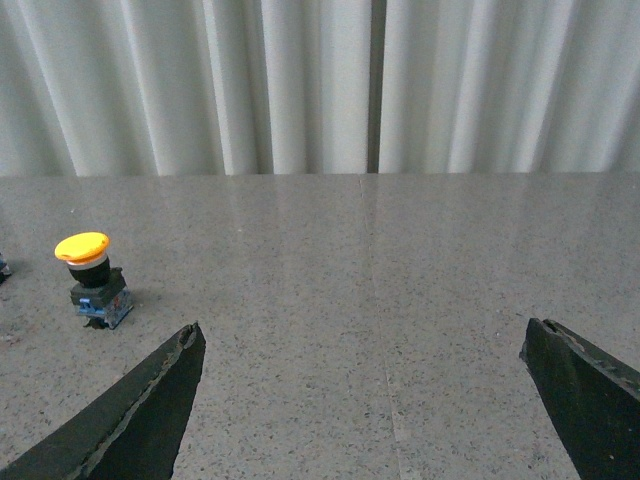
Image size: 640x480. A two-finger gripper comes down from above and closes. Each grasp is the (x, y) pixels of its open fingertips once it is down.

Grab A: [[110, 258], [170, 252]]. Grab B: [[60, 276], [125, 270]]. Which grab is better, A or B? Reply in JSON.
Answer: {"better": "B", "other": "finger_hits_object"}

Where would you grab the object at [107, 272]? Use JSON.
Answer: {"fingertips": [[51, 287], [131, 263]]}

